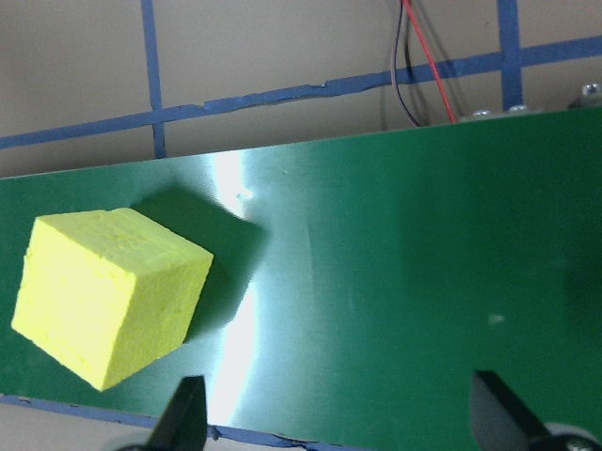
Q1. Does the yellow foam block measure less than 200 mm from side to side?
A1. yes

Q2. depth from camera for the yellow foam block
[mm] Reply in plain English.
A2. From the lens, the yellow foam block is about 187 mm away.

